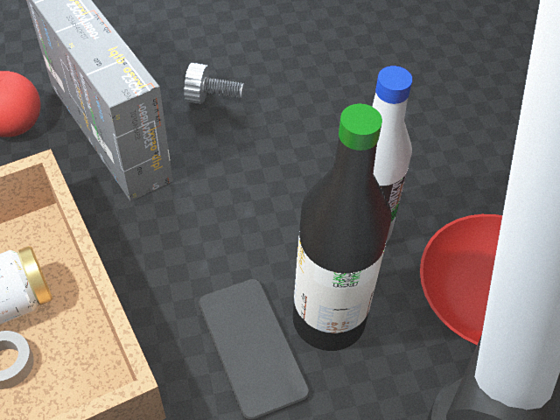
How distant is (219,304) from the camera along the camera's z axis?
0.797 meters

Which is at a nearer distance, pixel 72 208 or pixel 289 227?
pixel 72 208

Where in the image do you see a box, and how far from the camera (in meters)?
[105, 92], 0.767 meters

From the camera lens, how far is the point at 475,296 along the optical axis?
0.816m

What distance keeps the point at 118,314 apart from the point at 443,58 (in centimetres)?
56.9

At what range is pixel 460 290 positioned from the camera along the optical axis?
0.819 meters

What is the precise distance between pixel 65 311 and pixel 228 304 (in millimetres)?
167

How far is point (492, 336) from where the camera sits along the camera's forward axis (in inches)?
21.80

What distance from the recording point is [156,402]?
696 millimetres

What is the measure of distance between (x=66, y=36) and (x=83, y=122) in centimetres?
12.6

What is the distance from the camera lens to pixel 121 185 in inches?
34.79

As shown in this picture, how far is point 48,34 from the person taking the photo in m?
0.852

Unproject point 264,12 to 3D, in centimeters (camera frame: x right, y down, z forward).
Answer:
(-2.1, -27.4, 107.7)

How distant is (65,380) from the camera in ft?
2.463

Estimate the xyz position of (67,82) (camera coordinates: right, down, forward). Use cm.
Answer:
(-24.1, -14.5, 88.2)

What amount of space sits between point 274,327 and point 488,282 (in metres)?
0.236

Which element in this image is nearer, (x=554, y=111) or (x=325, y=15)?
(x=554, y=111)

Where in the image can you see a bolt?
[206,85]

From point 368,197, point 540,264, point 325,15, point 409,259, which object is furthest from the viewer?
point 325,15
